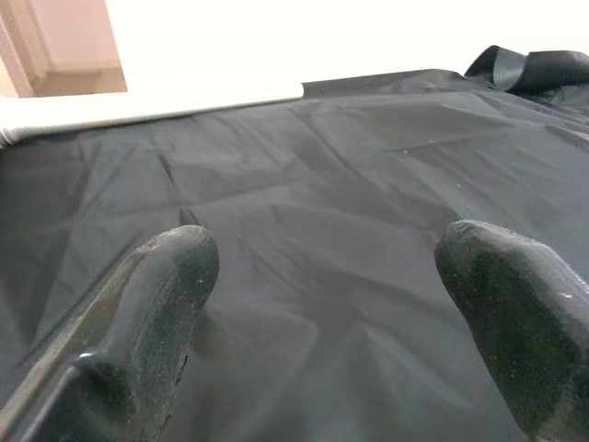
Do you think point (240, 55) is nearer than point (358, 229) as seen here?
No

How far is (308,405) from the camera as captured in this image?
185 millimetres

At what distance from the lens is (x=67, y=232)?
29.3cm

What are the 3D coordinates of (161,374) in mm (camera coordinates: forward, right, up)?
(69, -26, -29)

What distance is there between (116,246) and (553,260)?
0.282 m

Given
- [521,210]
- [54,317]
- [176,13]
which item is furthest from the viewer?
[176,13]

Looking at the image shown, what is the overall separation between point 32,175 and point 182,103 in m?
0.209

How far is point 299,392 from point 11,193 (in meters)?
0.316

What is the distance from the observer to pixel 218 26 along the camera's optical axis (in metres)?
0.480

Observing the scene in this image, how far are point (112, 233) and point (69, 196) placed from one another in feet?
0.252

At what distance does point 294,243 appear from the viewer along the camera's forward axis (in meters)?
0.286

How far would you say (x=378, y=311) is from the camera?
0.764ft

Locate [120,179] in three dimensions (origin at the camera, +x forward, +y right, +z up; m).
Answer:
(0.357, -0.171, 0.039)

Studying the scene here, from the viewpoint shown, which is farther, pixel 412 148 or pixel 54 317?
pixel 412 148

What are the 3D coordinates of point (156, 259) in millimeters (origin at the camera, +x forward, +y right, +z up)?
(74, -28, -8)

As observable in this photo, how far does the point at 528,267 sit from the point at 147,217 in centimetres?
29.5

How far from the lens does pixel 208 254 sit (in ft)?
0.305

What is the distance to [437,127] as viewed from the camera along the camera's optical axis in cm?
47.5

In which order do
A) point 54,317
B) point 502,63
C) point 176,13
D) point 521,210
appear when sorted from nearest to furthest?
point 54,317, point 521,210, point 176,13, point 502,63

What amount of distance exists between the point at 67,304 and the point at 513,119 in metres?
0.551

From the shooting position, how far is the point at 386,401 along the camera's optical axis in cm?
18.6

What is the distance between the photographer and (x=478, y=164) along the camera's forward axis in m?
0.400
